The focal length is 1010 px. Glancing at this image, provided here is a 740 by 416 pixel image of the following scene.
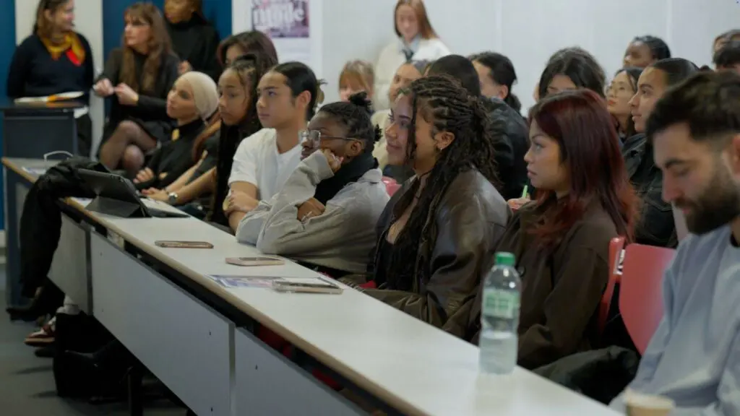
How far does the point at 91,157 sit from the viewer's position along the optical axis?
7.56 m

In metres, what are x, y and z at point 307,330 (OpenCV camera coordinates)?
(-0.13, 0.25, 2.03)

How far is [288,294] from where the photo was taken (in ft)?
7.84

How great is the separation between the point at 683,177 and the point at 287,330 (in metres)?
0.83

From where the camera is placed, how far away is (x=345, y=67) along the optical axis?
6.39m

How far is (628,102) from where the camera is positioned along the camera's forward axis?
3928 millimetres

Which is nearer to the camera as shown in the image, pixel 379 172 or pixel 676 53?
pixel 379 172

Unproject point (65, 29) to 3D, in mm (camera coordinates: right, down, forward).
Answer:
(-2104, -1235, 7000)

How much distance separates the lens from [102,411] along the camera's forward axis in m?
3.85

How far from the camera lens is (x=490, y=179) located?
9.37 feet

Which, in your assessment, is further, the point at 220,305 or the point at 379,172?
the point at 379,172

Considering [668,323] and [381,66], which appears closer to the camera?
[668,323]

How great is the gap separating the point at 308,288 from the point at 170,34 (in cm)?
519

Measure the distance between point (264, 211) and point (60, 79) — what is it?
4241 mm

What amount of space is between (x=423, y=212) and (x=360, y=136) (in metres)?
0.55

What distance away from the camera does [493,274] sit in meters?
1.79

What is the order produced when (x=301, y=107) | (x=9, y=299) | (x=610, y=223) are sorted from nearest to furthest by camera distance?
(x=610, y=223)
(x=301, y=107)
(x=9, y=299)

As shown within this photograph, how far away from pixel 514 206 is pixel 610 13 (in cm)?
381

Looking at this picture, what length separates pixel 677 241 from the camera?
2.80 meters

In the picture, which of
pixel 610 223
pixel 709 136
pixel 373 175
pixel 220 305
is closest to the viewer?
pixel 709 136

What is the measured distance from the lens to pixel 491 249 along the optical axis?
2521 mm

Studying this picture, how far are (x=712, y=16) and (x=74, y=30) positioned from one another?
440 centimetres

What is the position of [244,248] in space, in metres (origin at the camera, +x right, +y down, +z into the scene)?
(-0.39, 0.12, 3.15)
